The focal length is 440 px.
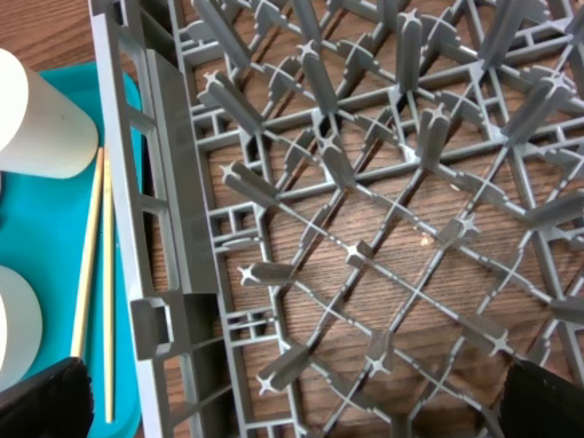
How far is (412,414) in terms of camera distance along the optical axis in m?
0.257

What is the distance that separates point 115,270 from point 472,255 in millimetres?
251

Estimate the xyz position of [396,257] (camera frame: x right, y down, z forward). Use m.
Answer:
(0.068, 0.025, 0.281)

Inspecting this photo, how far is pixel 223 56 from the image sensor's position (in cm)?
33.1

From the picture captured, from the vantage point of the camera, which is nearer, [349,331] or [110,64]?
[110,64]

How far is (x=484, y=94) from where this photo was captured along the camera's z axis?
280 millimetres

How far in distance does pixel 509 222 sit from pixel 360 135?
0.361 ft

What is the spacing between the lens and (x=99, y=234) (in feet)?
1.097

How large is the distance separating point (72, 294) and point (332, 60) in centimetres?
26.2

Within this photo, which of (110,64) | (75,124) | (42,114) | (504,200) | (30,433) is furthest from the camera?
(75,124)

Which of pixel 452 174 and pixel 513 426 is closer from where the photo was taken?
pixel 513 426

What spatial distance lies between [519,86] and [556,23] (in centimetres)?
4.2

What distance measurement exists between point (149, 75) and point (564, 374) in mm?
311

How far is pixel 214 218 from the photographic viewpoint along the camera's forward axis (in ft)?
0.995

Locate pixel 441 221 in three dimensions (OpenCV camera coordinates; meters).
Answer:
(0.096, 0.001, 0.277)

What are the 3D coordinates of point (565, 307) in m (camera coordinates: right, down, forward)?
(0.147, 0.048, 0.229)

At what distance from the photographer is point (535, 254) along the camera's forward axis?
0.258m

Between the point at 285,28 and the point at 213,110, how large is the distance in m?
0.080

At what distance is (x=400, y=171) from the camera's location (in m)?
0.281

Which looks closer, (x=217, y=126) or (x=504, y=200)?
(x=504, y=200)

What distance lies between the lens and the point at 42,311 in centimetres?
33.7

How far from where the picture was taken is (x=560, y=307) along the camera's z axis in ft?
0.768

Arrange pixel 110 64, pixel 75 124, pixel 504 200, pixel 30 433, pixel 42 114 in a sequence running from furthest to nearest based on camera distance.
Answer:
pixel 75 124, pixel 42 114, pixel 504 200, pixel 110 64, pixel 30 433
